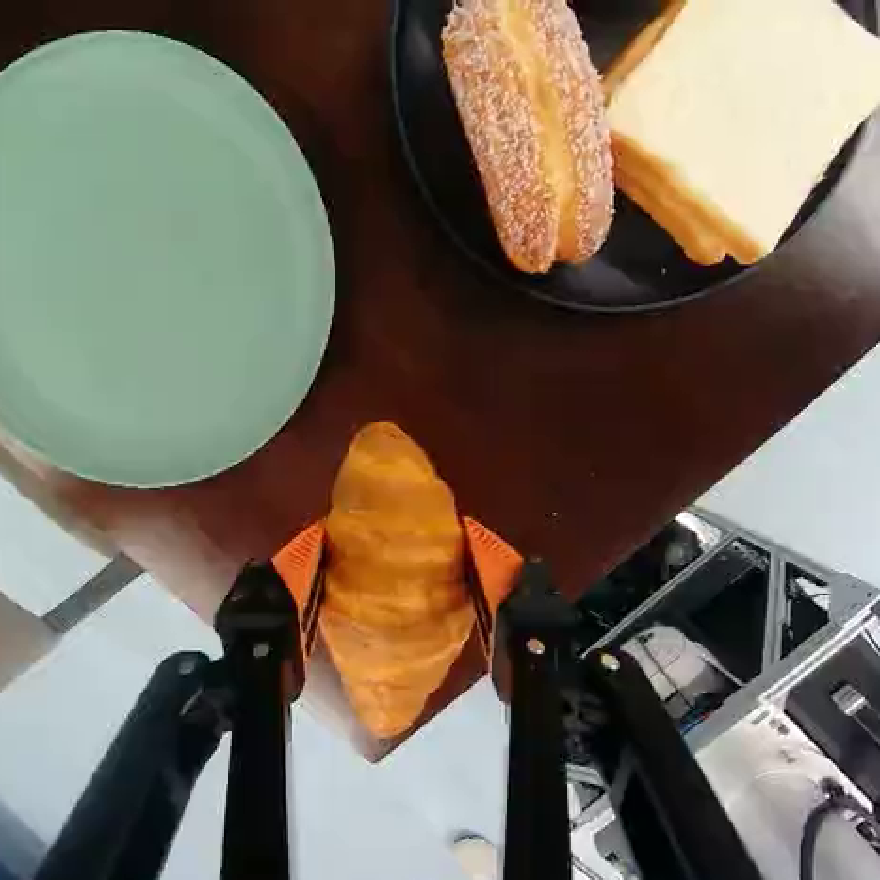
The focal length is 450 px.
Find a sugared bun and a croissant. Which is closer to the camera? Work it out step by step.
Sugared bun: at (511, 142), depth ≈ 20.6 cm
Croissant: at (389, 586), depth ≈ 16.6 cm
Comparison: 16.6 < 20.6
Answer: croissant
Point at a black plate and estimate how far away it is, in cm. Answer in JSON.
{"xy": [615, 291], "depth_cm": 26.5}
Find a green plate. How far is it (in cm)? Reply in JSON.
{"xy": [129, 257], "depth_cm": 27.3}
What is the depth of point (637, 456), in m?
0.291
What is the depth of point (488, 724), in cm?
122.8
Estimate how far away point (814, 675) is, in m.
0.579
